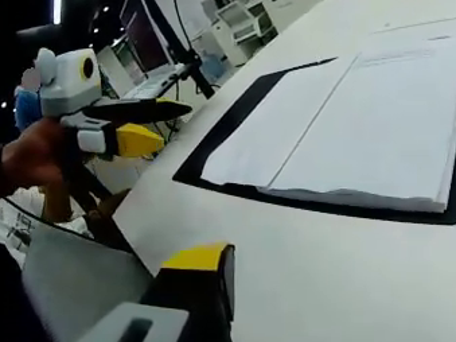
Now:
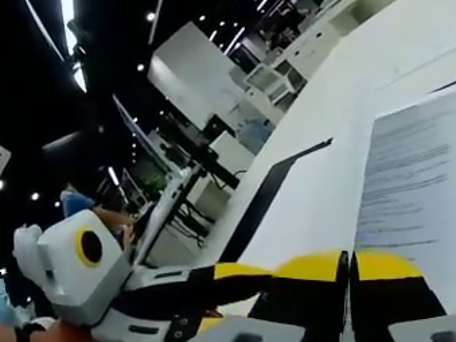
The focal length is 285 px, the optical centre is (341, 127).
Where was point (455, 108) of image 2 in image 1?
[434, 50]
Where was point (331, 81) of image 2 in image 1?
[325, 19]
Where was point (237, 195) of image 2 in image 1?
[215, 99]
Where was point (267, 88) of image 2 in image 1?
[235, 25]
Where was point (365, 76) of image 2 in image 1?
[356, 24]
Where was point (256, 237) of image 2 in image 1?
[245, 123]
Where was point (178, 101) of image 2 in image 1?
hidden
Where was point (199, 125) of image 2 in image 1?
hidden
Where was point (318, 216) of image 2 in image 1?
[315, 103]
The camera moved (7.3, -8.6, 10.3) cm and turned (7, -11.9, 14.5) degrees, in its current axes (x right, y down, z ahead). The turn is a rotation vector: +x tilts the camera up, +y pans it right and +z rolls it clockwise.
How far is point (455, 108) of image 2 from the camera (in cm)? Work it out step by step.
Match in image 1: (434, 50)
Lens distortion: too large to triangulate
Estimated depth ~ 25.8 cm
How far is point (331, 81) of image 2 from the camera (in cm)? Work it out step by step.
Match in image 1: (325, 19)
Lens distortion: too large to triangulate
Estimated depth ~ 74.4 cm
